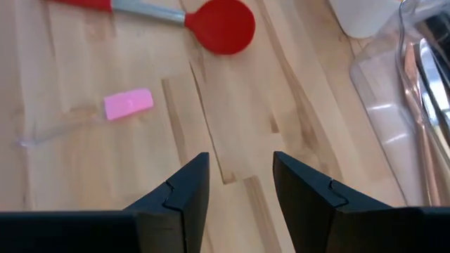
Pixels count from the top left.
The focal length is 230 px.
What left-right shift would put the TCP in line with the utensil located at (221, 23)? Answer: Left 14 mm.
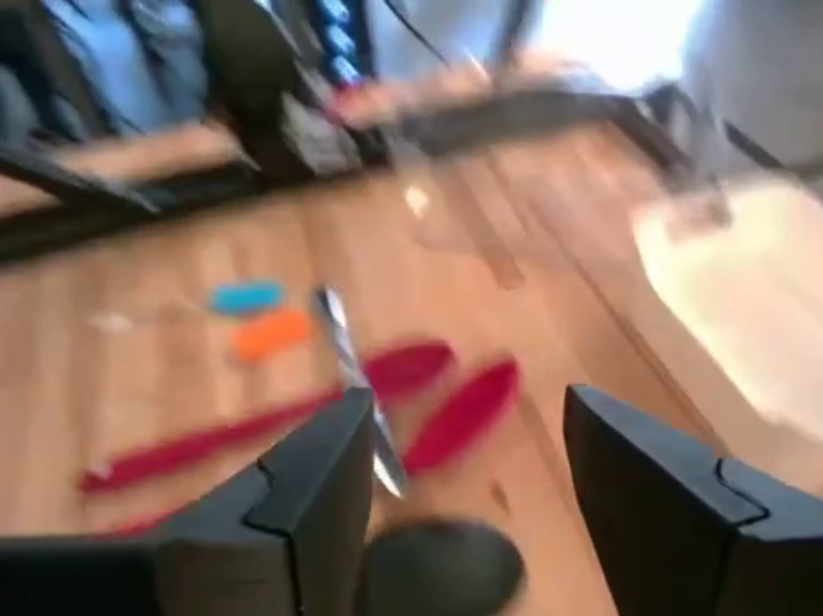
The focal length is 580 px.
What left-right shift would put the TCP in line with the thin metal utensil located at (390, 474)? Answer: Left 33 mm.
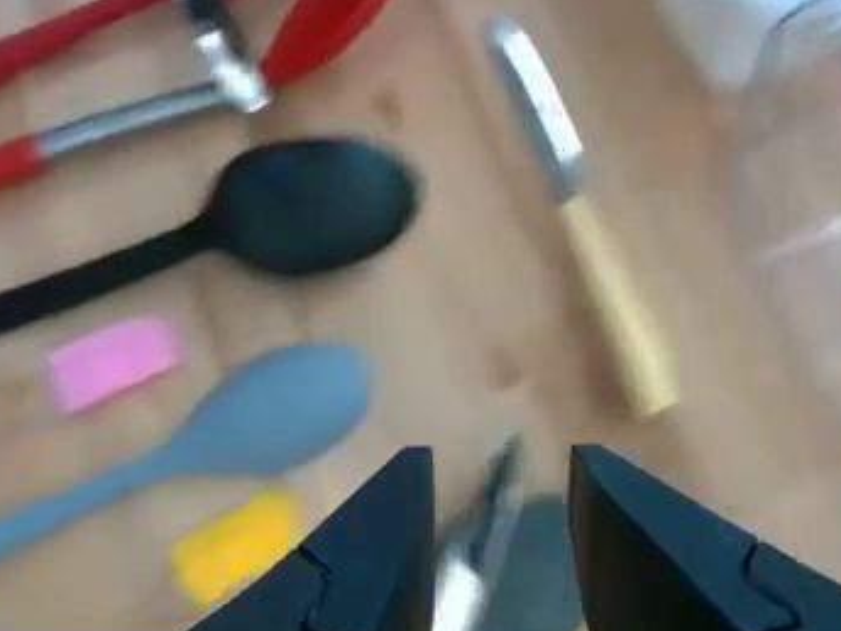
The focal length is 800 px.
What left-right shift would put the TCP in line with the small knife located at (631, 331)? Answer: Right 77 mm.
